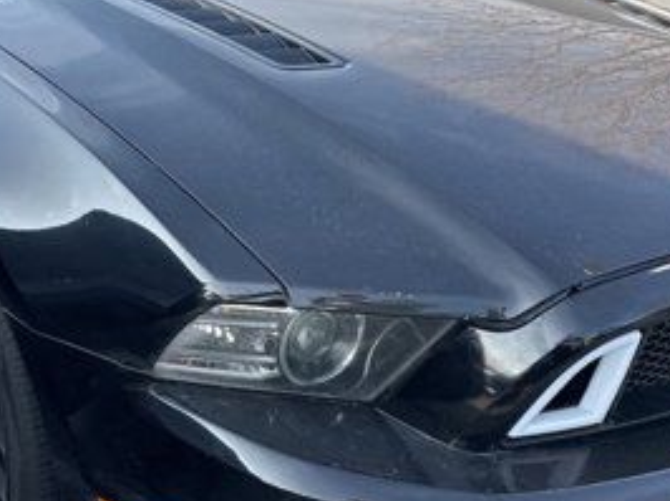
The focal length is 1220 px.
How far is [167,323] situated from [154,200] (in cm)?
20

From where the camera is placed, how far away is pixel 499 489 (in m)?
1.72

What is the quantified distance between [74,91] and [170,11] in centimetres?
41

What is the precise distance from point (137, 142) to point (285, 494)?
65 cm

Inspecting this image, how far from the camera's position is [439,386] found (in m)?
1.76

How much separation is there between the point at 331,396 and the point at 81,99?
743 mm

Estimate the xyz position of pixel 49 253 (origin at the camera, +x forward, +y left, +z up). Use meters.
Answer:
(1.97, 0.47, 0.00)

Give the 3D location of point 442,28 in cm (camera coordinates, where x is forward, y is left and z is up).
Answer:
(259, -22, 46)

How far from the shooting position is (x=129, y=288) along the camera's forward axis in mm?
1843

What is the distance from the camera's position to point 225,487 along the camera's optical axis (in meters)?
1.73

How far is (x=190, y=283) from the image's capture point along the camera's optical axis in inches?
70.0

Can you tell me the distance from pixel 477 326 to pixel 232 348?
0.35 metres

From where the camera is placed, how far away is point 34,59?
7.48 ft

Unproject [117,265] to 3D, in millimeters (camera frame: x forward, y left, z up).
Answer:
(1868, 337, -23)

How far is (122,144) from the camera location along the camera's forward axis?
1.98 m

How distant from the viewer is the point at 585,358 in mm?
1759

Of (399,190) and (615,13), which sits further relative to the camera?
(615,13)

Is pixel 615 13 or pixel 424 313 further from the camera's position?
pixel 615 13

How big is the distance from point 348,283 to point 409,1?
118 cm

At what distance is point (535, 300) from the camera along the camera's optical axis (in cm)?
175

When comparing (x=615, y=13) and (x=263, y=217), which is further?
(x=615, y=13)
